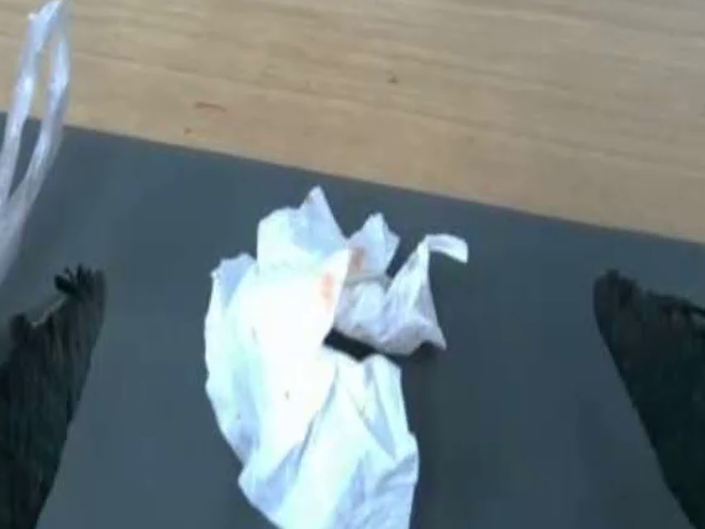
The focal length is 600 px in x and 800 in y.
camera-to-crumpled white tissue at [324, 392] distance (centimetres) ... 16.1
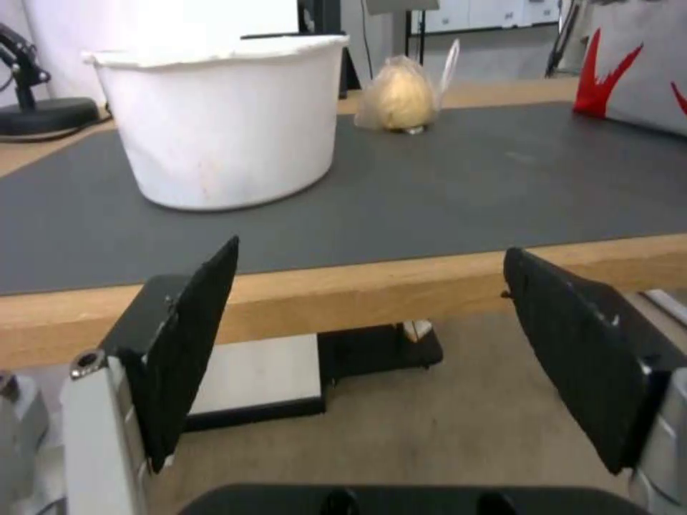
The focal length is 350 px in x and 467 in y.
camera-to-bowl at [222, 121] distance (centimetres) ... 25.2
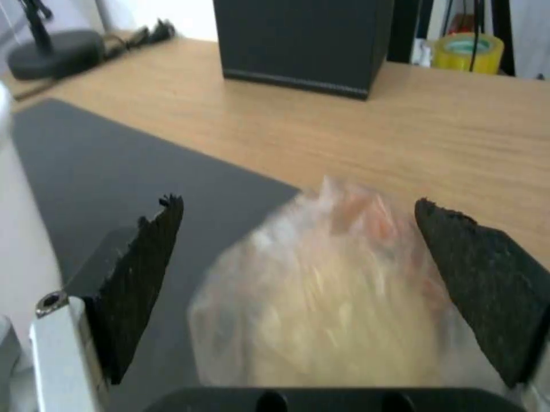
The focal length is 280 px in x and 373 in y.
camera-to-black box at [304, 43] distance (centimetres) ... 32.2
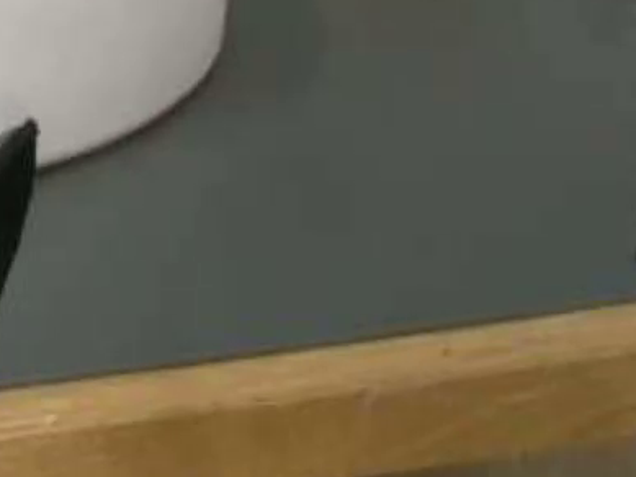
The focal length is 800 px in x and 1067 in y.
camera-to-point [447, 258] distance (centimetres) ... 23.3
